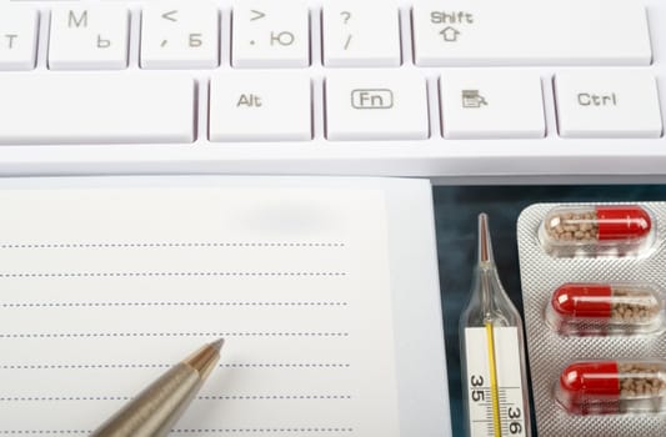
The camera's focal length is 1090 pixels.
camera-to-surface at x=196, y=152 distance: 21.3 centimeters.
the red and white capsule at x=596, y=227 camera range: 21.7 centimeters.
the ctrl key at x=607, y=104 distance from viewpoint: 21.6 centimeters.
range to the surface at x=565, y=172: 22.1 centimeters.
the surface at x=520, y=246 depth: 21.9 centimeters.
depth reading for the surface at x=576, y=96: 21.6 centimeters.
